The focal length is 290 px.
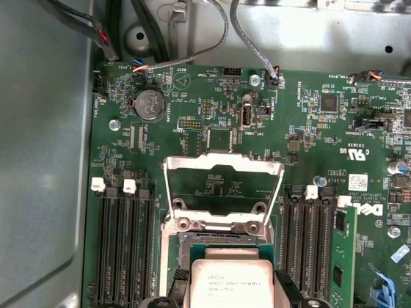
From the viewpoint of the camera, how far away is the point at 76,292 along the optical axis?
0.193 metres

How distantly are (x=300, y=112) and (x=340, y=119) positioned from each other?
0.028 m

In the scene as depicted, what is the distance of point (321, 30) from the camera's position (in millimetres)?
217

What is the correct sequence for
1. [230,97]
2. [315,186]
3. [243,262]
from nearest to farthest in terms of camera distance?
[243,262] < [315,186] < [230,97]

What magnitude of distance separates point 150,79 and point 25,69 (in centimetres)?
8.0

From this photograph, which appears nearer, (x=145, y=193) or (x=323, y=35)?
(x=145, y=193)

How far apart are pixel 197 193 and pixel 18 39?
0.424ft

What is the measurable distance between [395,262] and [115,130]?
213 millimetres

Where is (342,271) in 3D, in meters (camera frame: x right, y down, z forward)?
(0.084, 0.072, 0.172)

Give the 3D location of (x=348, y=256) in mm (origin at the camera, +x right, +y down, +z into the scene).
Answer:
(84, 60, 167)

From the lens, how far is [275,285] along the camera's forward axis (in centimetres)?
14.1

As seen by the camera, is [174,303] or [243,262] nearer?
[174,303]

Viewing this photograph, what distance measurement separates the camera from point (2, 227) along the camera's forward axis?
12.5 cm

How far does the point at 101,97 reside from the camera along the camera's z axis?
204 mm

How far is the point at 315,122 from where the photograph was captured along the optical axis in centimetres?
19.9

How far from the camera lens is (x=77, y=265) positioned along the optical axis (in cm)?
19.1

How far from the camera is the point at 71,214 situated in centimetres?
18.6
